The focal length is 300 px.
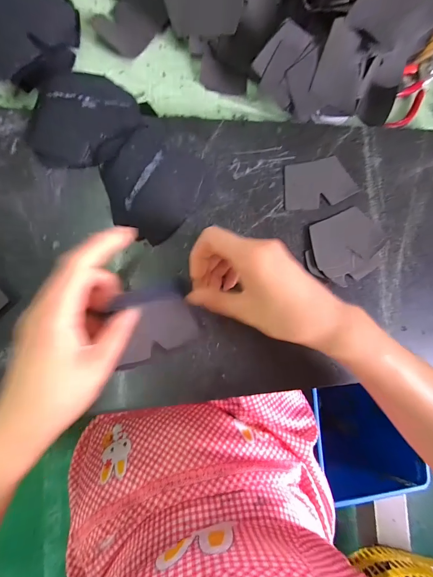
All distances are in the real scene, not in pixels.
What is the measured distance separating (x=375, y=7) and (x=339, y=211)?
0.21 metres

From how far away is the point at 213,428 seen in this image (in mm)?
367

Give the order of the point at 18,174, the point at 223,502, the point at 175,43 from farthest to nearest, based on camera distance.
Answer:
1. the point at 175,43
2. the point at 223,502
3. the point at 18,174

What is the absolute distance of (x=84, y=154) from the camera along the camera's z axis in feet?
0.94

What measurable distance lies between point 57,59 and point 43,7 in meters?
0.04

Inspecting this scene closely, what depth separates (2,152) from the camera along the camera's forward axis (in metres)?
0.28

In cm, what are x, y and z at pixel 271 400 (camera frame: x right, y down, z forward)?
(7.7, 15.7, 41.3)

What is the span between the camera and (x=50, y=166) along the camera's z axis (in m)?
0.28

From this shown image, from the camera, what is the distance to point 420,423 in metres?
0.24

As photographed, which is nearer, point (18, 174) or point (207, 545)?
point (207, 545)

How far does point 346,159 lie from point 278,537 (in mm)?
389

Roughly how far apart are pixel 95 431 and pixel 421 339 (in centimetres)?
43.1

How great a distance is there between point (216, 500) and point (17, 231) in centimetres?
33.7

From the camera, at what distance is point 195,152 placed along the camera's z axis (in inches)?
12.28

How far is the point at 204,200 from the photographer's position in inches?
12.15

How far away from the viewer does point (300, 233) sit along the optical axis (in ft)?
1.07

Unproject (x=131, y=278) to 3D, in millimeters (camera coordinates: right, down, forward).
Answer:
(-84, -10, 291)

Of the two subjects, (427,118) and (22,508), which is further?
(22,508)

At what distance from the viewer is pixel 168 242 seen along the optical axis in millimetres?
305

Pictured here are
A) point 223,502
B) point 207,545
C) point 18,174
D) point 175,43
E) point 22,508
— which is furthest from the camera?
point 22,508

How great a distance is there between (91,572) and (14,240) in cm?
35.1

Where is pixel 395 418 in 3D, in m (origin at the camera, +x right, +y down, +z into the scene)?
(0.158, 0.115, 0.261)

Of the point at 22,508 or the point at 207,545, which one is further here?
the point at 22,508
